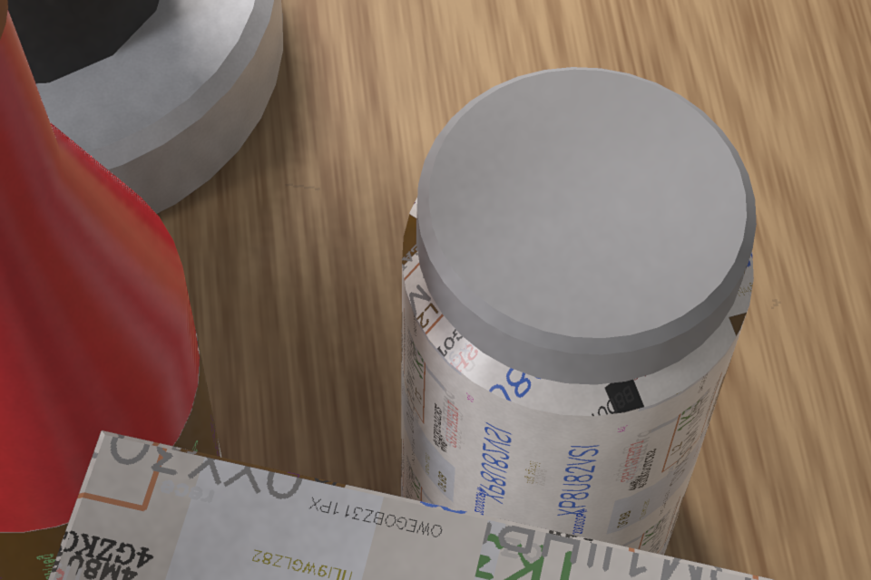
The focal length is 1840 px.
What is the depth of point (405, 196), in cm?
47.5
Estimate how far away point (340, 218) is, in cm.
47.1
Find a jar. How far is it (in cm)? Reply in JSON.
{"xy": [572, 304], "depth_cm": 30.5}
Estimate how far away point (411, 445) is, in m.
0.376
